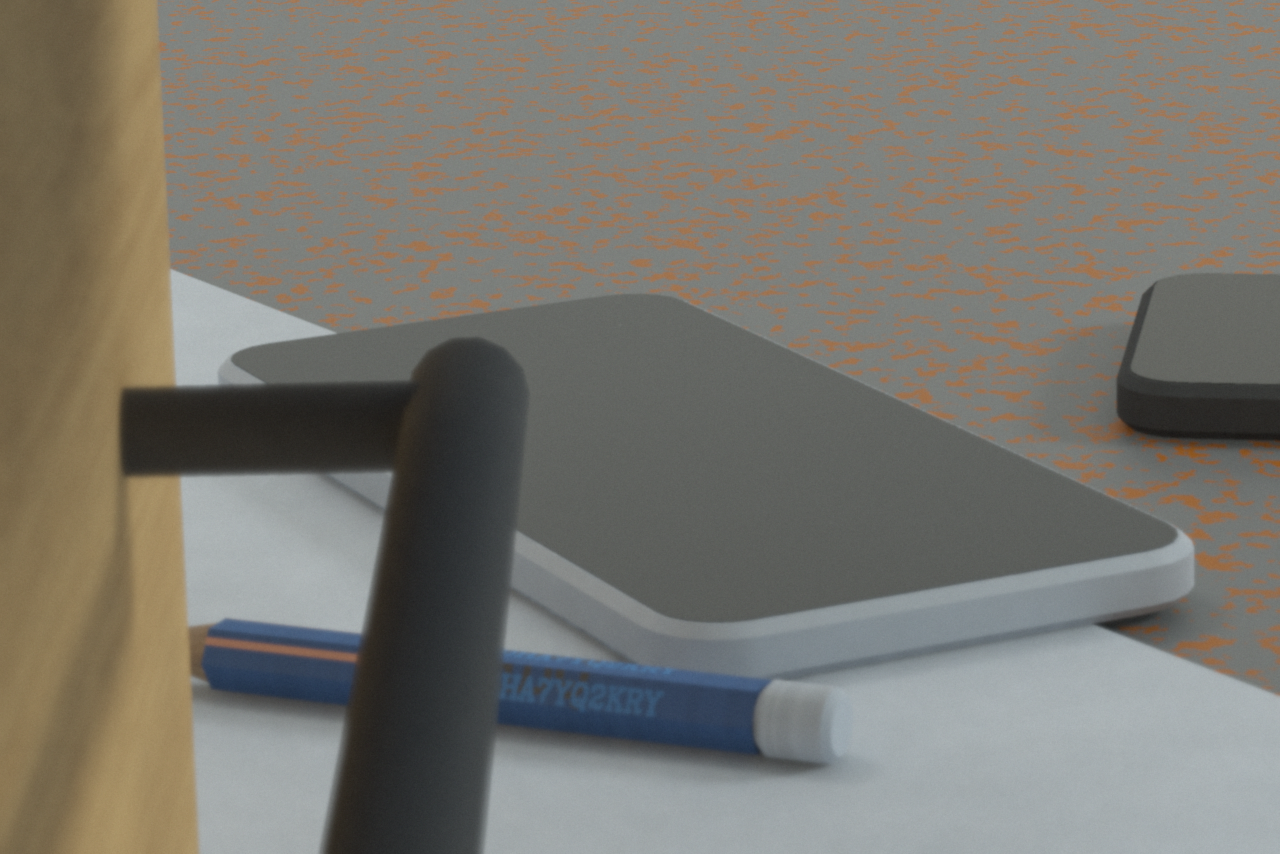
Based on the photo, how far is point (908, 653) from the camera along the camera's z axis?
0.609 meters

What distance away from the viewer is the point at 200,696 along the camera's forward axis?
0.602 m

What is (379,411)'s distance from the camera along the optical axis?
1.422 feet

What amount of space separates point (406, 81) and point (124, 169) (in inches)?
20.87

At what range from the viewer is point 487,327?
74.1cm

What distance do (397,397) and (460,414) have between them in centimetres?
1.5

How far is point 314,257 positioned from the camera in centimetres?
82.9

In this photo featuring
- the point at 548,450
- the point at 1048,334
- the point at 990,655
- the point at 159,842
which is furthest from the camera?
the point at 1048,334

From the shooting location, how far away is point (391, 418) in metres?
0.433

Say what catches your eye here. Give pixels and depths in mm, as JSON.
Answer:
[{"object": "phone", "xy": [761, 497], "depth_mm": 650}]

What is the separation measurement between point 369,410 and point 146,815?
0.045m

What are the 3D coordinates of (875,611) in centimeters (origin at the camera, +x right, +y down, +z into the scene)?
(2.9, 2.3, 60.5)

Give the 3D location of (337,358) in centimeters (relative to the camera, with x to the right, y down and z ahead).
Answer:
(-4.4, -1.0, 72.5)

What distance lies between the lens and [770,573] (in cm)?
61.7

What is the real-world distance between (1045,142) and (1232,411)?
20.4 cm

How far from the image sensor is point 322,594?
641 mm

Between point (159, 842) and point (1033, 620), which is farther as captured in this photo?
point (1033, 620)
